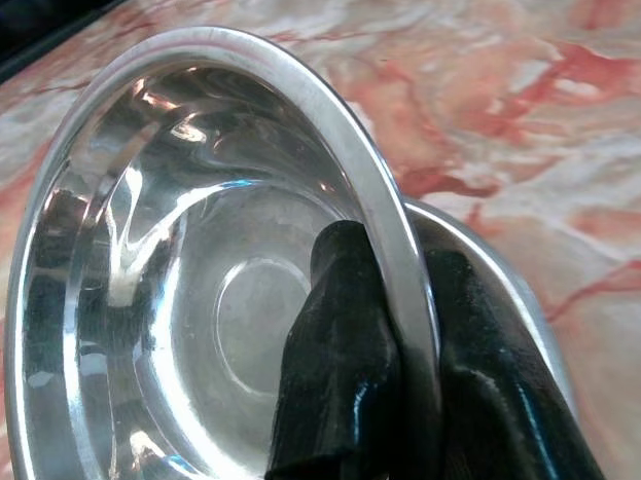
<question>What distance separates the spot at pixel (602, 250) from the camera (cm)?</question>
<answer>Its depth is about 17.9 cm.</answer>
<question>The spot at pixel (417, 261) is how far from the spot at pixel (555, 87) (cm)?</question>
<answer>24.8 cm</answer>
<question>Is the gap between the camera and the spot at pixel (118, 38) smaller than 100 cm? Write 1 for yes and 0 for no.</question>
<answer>1</answer>
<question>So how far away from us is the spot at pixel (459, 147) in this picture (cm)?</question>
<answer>I'd estimate 24.4 cm.</answer>
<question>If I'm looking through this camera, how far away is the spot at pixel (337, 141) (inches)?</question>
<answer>It's 2.7 in away.</answer>
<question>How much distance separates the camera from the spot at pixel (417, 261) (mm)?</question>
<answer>Its depth is about 62 mm.</answer>
